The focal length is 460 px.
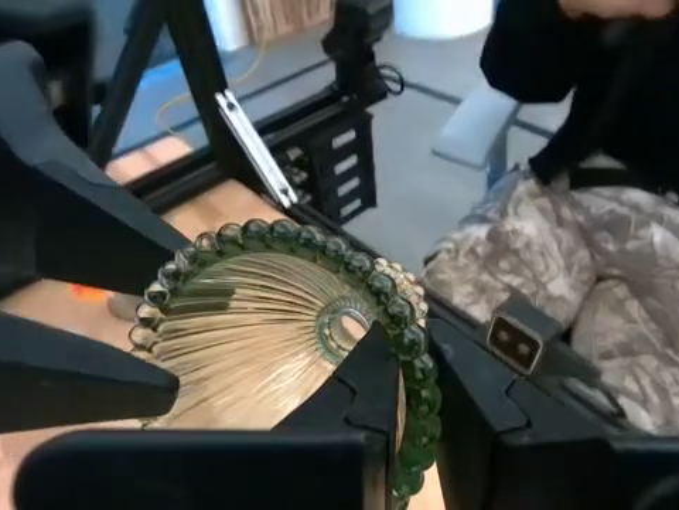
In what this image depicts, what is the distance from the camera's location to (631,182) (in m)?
0.625

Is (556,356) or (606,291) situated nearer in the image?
(556,356)

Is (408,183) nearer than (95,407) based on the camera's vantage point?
No

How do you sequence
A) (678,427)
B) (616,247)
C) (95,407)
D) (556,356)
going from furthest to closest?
(616,247), (678,427), (556,356), (95,407)

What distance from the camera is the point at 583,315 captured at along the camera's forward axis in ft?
2.134

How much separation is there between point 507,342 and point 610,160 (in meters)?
0.438

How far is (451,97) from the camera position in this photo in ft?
8.501

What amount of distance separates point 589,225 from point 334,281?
2.172 ft

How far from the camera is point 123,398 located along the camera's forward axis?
0.101 m

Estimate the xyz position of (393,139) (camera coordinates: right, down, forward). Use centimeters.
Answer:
(28.2, -59.3, 235.1)

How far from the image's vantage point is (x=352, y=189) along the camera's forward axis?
80.0cm

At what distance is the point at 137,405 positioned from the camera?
4.07 inches

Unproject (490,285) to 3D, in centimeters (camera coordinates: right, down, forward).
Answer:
(20.7, 4.2, 61.8)

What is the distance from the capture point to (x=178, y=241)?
0.419ft

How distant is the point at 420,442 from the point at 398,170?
6.934 feet

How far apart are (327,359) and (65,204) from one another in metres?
0.080

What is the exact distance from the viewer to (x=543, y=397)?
0.219 feet

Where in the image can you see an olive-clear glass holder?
(263, 333)
